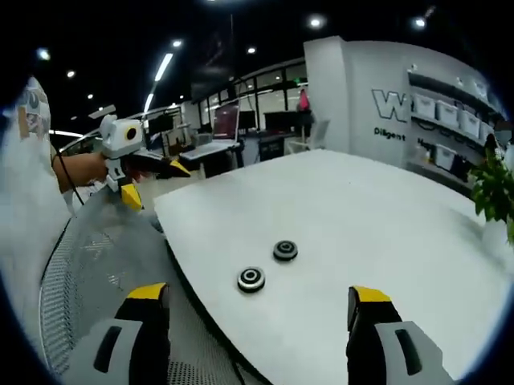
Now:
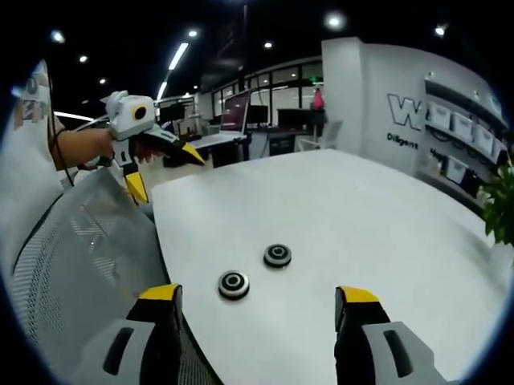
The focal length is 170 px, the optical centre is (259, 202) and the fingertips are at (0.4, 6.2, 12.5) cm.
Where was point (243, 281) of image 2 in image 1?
[260, 275]
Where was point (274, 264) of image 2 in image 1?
[283, 258]
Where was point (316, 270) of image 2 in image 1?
[321, 261]
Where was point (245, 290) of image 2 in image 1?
[261, 283]
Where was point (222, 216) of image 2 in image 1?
[228, 219]
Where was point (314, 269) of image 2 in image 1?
[319, 260]
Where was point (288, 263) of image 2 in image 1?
[295, 256]
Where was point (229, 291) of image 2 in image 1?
[247, 285]
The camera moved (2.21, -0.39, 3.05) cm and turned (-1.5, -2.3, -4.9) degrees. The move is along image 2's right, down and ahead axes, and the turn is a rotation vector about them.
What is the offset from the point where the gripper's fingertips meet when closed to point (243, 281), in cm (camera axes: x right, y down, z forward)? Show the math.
Same point in image 1: (260, 275)
Lens distortion: small
Without the rotation = (260, 275) rotated by (1.5, 2.3, 4.9) degrees = (261, 270)
Disparity in x = 261 - 243 = 18 px
Pixels from centre = 261 - 259 = 2 px
Depth = (focal length · move right - pixels from centre · move ahead) / disparity = (170 · 2.21 - 2 · 3.05) / 18 = (375.7 - 6.1) / 18 = 369.6 / 18 = 20.5 cm
Right of the camera ≈ -2.1 cm
Down from the camera ≈ 10.2 cm
From the fingertips = (right, down, depth) - fingertips = (-2.1, 10.2, 20.5) - (0.4, 6.2, 12.5) = (-2.5, 4.0, 8.0) cm
Is that point where the fingertips would close? no
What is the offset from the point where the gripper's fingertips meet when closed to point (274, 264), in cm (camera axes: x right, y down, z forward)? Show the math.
Same point in image 1: (283, 258)
Lens distortion: too large to triangulate
Depth by eye ≈ 24.1 cm
Right of the camera ≈ 2.2 cm
Down from the camera ≈ 9.2 cm
From the fingertips = (right, down, depth) - fingertips = (2.2, 9.2, 24.1) - (0.4, 6.2, 12.5) = (1.8, 3.0, 11.6) cm
Is that point where the fingertips would close? no
